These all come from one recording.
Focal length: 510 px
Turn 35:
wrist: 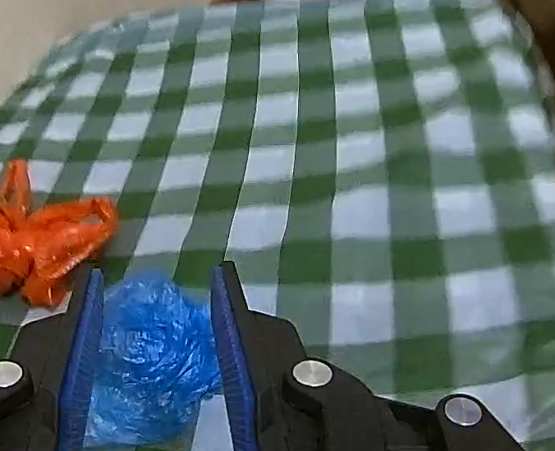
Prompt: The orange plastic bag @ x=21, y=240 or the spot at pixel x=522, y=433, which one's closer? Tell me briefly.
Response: The spot at pixel x=522, y=433, by the look of it.

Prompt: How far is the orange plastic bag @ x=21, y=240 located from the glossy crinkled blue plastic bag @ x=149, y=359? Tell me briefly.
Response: Roughly 124 mm.

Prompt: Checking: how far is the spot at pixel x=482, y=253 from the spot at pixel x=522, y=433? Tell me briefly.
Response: 95 mm

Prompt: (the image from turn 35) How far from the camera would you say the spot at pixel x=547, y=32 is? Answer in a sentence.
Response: That's 920 mm.

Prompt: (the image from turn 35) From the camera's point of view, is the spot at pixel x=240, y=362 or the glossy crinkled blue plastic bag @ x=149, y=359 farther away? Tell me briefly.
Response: Probably the glossy crinkled blue plastic bag @ x=149, y=359.

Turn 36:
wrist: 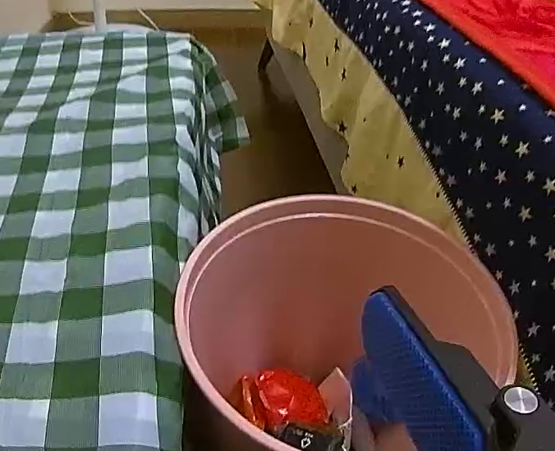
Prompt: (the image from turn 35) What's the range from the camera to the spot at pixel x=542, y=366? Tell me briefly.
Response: About 202 mm from the camera.

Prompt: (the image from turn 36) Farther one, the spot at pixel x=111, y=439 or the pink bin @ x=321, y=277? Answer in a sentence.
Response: My answer is the pink bin @ x=321, y=277.

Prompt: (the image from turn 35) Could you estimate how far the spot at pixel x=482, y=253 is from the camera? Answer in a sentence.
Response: It's about 246 mm away.

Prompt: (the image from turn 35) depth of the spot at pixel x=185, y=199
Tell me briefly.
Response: About 322 mm from the camera.

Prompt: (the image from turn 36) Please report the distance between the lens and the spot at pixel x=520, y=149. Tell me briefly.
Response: Roughly 343 mm.

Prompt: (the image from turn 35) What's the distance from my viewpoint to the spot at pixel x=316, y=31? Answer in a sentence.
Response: The spot at pixel x=316, y=31 sits about 402 mm away.

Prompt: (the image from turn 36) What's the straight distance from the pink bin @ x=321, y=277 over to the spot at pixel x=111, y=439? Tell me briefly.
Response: approx 272 mm

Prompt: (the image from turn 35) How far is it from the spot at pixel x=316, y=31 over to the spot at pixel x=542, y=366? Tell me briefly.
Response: Roughly 314 mm in a straight line.

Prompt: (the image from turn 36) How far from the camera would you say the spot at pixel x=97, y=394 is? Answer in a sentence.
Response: The camera is 250 mm from the spot at pixel x=97, y=394.

